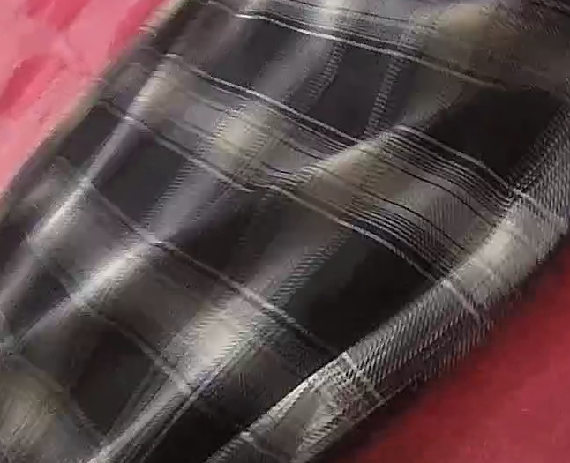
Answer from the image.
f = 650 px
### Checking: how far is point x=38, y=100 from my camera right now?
About 30.6 centimetres.

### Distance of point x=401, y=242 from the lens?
About 16.6 centimetres.

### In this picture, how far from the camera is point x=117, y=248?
About 22.3 centimetres.

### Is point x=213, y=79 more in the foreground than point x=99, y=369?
No.

